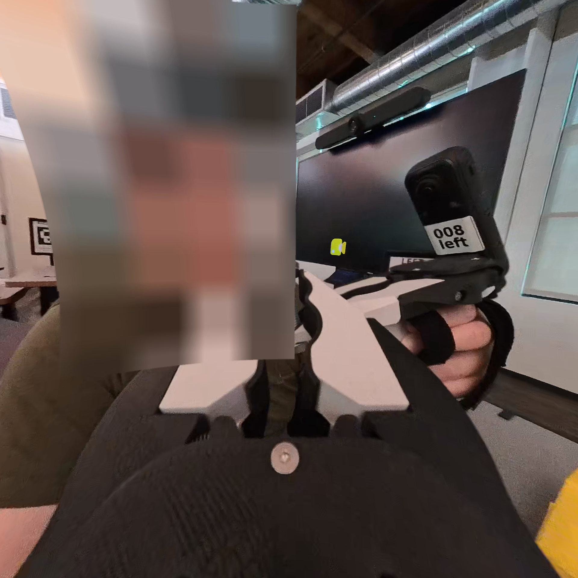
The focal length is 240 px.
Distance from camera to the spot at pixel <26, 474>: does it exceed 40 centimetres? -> No.
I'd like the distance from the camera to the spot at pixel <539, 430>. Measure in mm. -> 500 millimetres.
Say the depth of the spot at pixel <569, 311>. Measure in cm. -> 193.6 centimetres.
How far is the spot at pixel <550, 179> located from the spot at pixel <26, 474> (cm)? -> 318.2 centimetres.
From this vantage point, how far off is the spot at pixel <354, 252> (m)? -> 1.837 metres.
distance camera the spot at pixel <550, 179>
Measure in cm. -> 201.2 centimetres.
